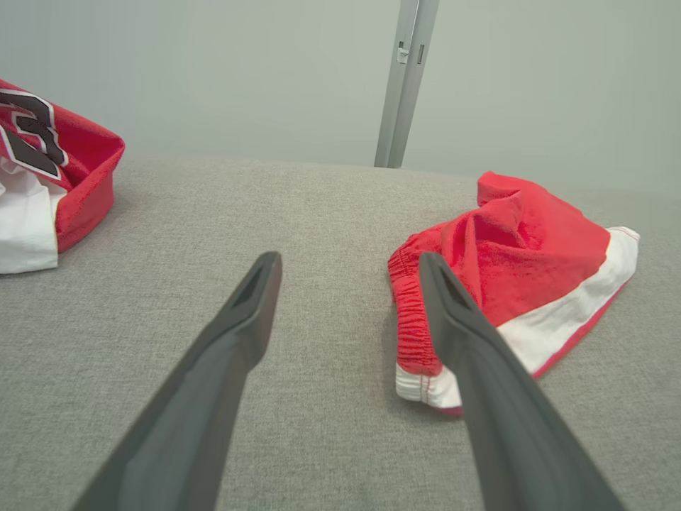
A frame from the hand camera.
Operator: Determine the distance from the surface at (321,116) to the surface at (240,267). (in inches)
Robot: about 21.1 inches
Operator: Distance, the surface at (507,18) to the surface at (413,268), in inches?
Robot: about 24.4 inches
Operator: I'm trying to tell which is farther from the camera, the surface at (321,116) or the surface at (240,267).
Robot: the surface at (321,116)
